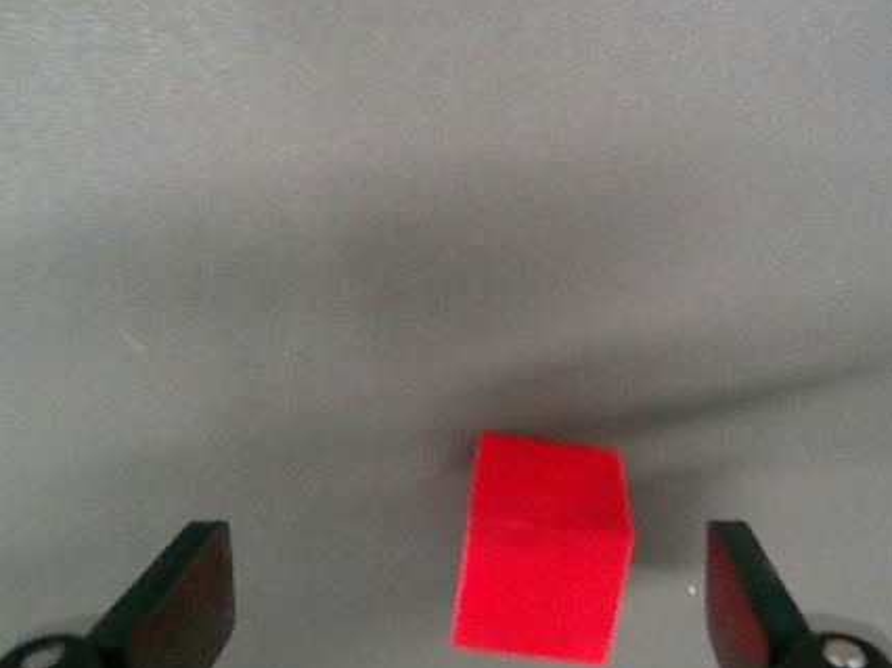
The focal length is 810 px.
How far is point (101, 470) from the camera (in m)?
0.203
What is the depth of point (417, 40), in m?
0.172
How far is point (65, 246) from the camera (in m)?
0.187
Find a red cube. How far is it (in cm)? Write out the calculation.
Pixel: (549, 543)
Edge pixels: (532, 656), (562, 444)
Span in pixels = sqrt((562 - 532)**2 + (656 - 444)**2) = 214 px
Actual span ~ 4.7 cm
Depth = focal length * actual span / span in pixels = 810 * 4.7 / 214 = 17.8 cm
